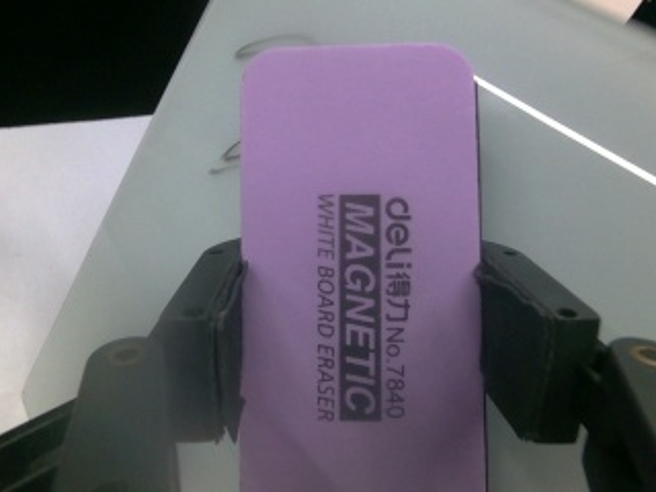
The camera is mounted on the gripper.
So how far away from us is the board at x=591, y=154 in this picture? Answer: 11.1 centimetres.
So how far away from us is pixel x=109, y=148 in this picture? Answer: 45.5 centimetres.
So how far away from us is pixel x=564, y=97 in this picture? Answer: 11.4 centimetres.
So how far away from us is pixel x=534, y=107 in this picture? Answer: 11.7 centimetres.
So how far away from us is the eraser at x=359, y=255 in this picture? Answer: 9.1 centimetres.
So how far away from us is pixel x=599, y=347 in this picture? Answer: 7.2 centimetres.
